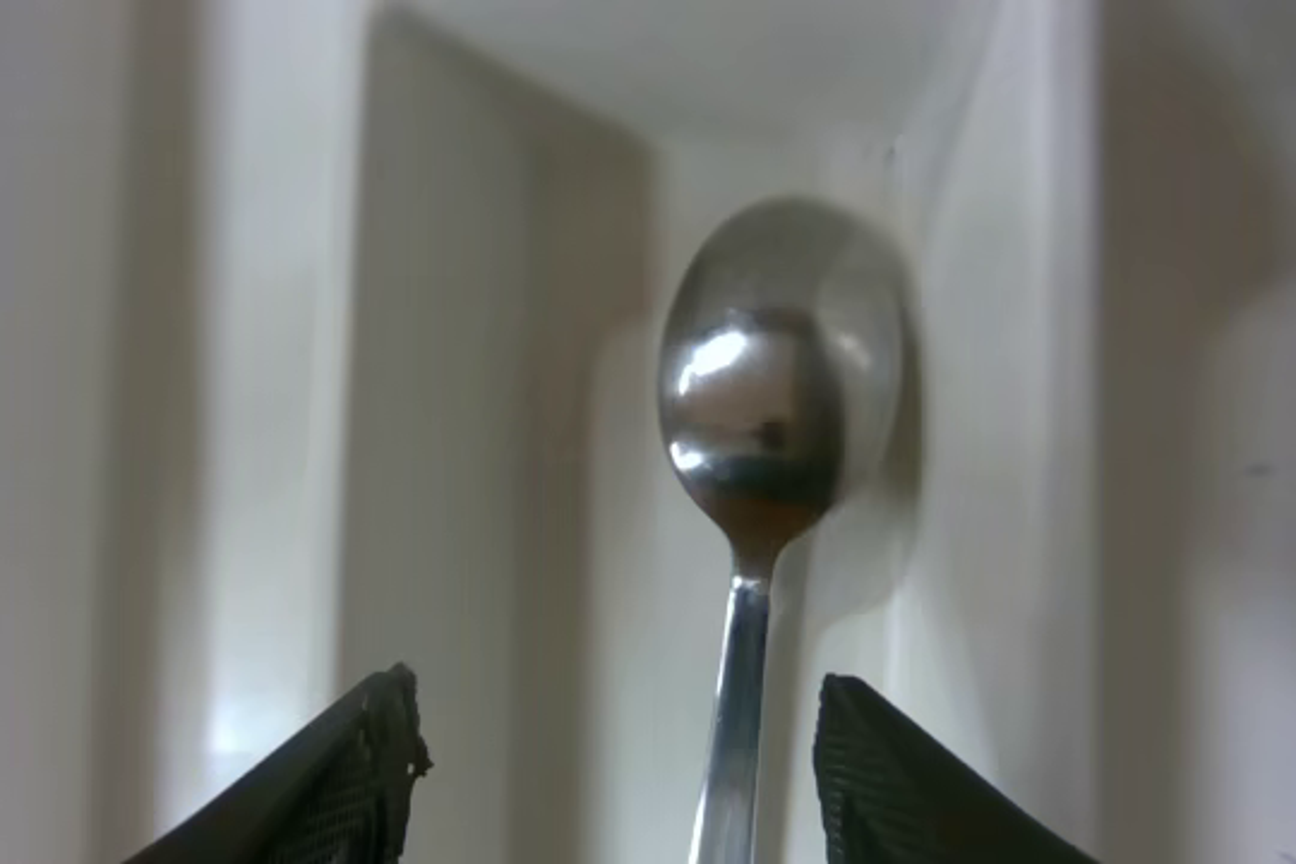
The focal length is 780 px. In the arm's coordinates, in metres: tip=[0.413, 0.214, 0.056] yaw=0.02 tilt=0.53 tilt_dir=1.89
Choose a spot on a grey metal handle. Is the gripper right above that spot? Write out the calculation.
Grey metal handle: at (723, 824)
Where the gripper would land: (663, 625)
Error right in the picture ~ 0.012 m
Error up in the picture ~ -0.038 m
Picture right, in the arm's axes = (cos(yaw), sin(yaw)) = (cos(0.02), sin(0.02)) = (1.000, 0.020)
Picture up, in the arm's axes = (-sin(yaw), cos(yaw)) = (-0.020, 1.000)
Move = error right * picture right + error up * picture up = 0.012 * (1.000, 0.020) + (-0.038) * (-0.020, 1.000) = (0.013, -0.038) m
Target = tip + move = (0.413, 0.214) + (0.013, -0.038) = (0.426, 0.176) m
Distance to move = sqrt(0.013**2 + (-0.038)**2) = 0.040 m
Lined up (within 0.02 m)? 0.040 >= 0.02, so no
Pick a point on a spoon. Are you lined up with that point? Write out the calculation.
Spoon: at (783, 334)
Where the gripper would land: (663, 625)
Error right in the picture ~ 0.024 m
Error up in the picture ~ 0.055 m
Picture right, in the arm's axes = (cos(yaw), sin(yaw)) = (cos(0.02), sin(0.02)) = (1.000, 0.020)
Picture up, in the arm's axes = (-sin(yaw), cos(yaw)) = (-0.020, 1.000)
Move = error right * picture right + error up * picture up = 0.024 * (1.000, 0.020) + 0.055 * (-0.020, 1.000) = (0.023, 0.055) m
Target = tip + move = (0.413, 0.214) + (0.023, 0.055) = (0.436, 0.269) m
Distance to move = sqrt(0.023**2 + 0.055**2) = 0.060 m
Lined up (within 0.02 m)? 0.060 >= 0.02, so no
